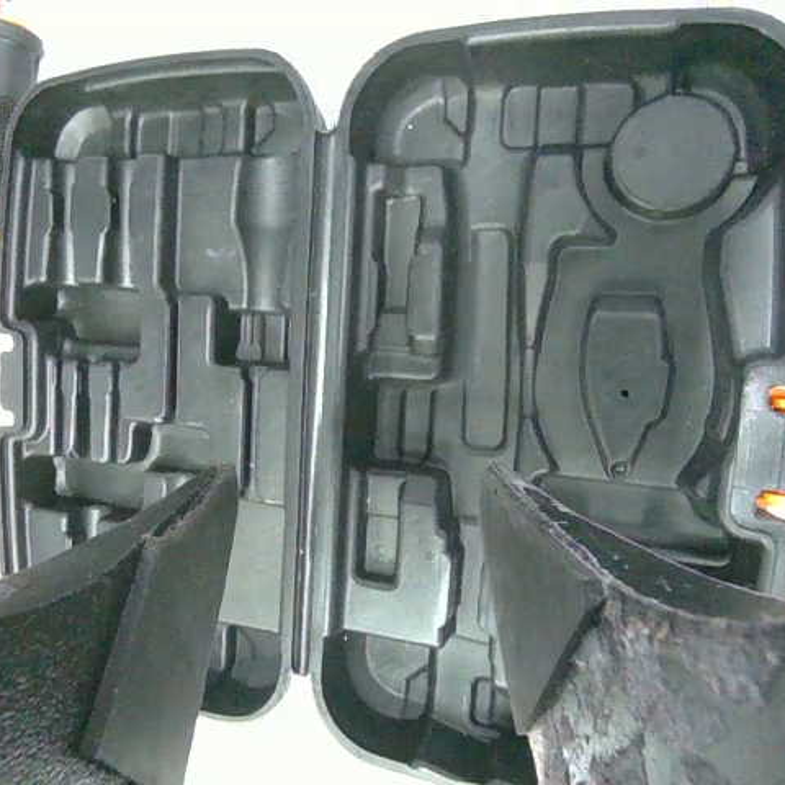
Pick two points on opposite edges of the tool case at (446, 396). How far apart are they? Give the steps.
Actual span ≈ 28.2 cm
Opposite edges: (4, 396), (767, 396)
Apparent span = 767 − 4 = 763 px
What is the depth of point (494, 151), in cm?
22.3
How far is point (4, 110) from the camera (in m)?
0.277
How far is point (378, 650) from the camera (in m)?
0.248
